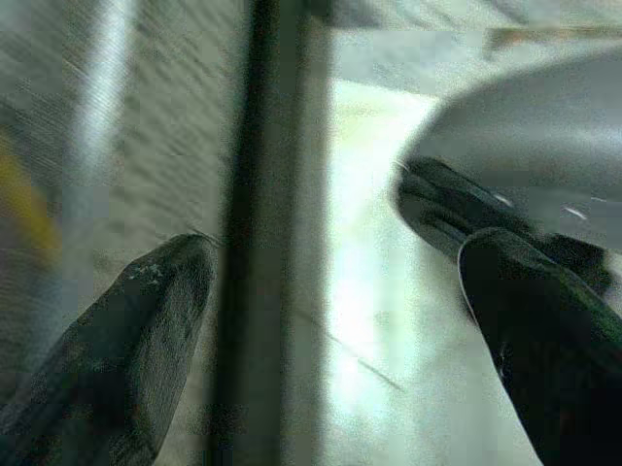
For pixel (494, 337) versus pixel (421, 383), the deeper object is pixel (421, 383).
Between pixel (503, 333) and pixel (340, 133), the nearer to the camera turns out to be pixel (503, 333).
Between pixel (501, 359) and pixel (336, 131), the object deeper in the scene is pixel (336, 131).
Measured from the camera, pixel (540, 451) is 7 cm away.
